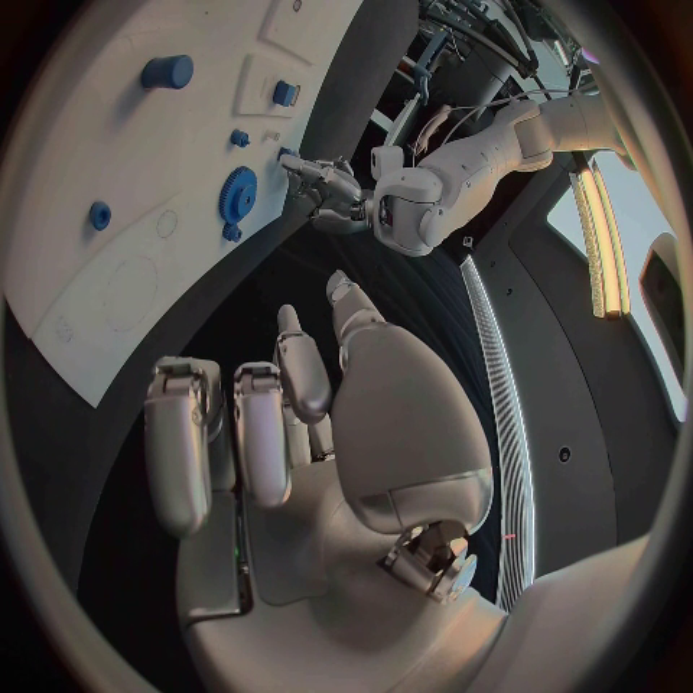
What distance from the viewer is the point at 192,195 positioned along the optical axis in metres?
0.134

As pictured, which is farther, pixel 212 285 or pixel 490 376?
pixel 490 376

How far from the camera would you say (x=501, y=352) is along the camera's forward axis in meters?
1.304

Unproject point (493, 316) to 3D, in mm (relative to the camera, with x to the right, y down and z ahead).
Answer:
(1474, -226, 1541)

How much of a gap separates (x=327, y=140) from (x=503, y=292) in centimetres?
205.6

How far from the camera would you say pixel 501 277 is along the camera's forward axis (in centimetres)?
161.9

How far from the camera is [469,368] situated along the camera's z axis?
4.135ft

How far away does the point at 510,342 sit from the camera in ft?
4.127

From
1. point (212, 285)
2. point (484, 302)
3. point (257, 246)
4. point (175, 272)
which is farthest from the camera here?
point (484, 302)

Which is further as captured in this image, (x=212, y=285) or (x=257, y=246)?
(x=257, y=246)

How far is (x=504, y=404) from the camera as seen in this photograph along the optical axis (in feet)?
3.610

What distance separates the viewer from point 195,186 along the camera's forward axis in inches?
5.19

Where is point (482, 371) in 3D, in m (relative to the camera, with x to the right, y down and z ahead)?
(1.181, 0.173, 1.363)

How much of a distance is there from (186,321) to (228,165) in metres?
0.185

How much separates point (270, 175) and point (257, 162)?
4.9cm

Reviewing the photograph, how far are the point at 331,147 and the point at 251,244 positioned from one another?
27.5 cm

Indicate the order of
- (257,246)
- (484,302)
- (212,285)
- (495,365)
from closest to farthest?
(212,285), (257,246), (495,365), (484,302)

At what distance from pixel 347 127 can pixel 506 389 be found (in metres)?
1.613

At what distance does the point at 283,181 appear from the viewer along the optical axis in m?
0.286

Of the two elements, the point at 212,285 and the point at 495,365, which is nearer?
the point at 212,285

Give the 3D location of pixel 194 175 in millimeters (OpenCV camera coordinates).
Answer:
(-137, -127, 122)

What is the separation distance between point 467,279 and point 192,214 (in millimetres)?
2718

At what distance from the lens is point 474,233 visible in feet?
7.365
